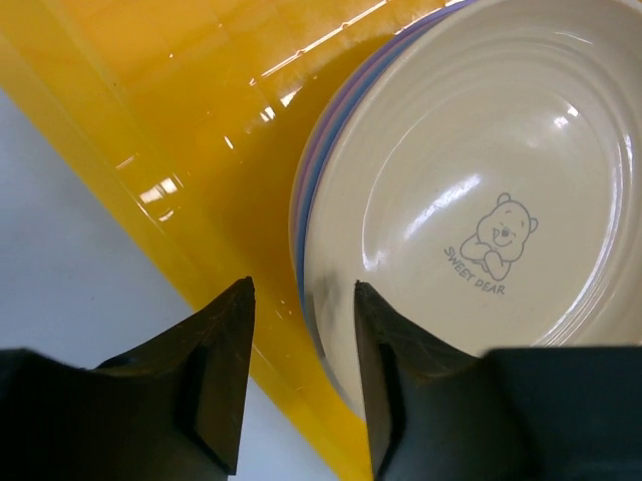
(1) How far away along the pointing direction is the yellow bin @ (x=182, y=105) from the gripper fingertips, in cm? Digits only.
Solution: 8.4
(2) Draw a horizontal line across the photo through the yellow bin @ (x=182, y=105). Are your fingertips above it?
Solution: no
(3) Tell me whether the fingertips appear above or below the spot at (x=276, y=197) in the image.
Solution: below
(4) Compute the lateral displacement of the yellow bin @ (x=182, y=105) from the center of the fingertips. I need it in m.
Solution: left 0.059
